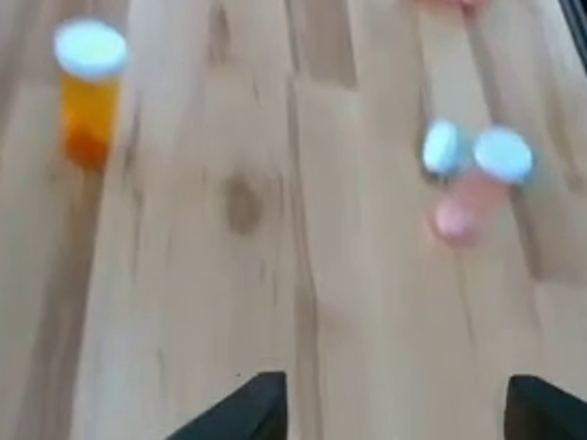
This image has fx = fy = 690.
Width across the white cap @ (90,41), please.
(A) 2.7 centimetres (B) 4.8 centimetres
(A)
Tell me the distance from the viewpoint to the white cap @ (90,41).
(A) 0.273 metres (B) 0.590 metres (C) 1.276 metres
(A)
